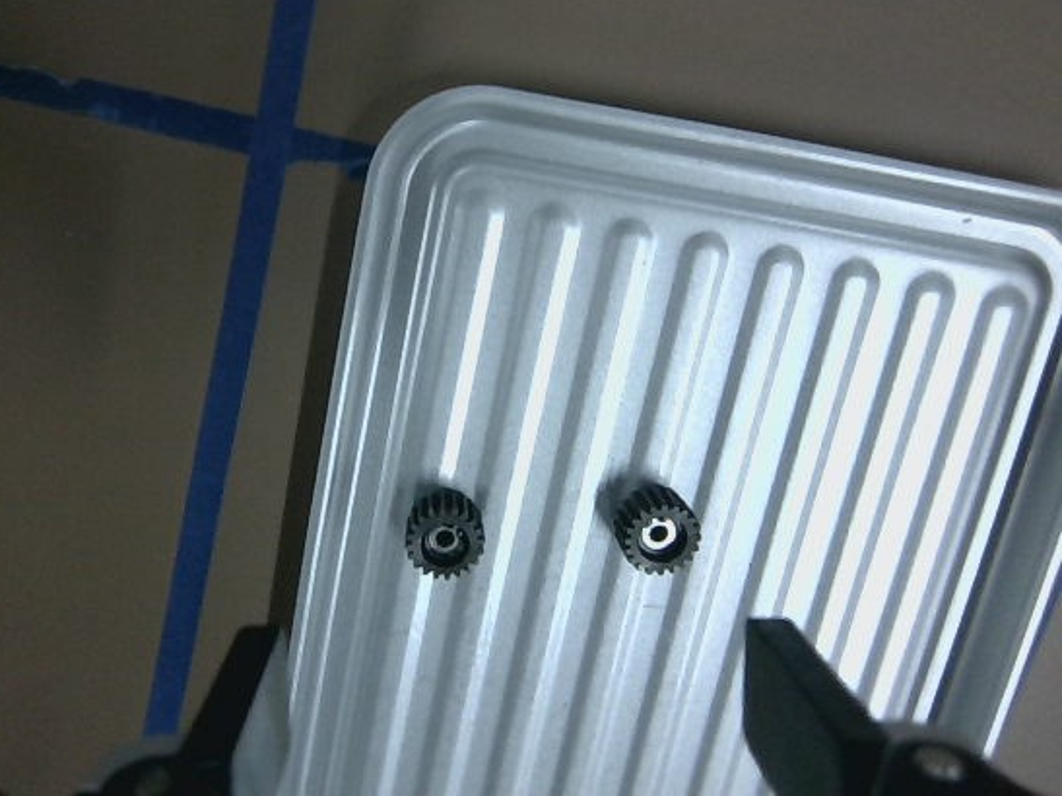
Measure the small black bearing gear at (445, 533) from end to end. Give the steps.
True size ≈ 2.4 cm
Endpoints: (445, 488), (445, 577)
Size in the image = 577 − 488 = 89 px
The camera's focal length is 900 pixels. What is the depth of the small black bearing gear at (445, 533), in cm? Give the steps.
Depth = focal length × true size / size in the image = 900 × 2.4 / 89 = 24.3 cm
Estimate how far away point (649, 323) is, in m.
0.24
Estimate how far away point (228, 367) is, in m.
0.25
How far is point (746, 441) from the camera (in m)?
0.25
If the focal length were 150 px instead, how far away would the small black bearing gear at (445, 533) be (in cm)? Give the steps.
Depth = focal length × true size / size in the image = 150 × 2.4 / 89 = 4.0 cm
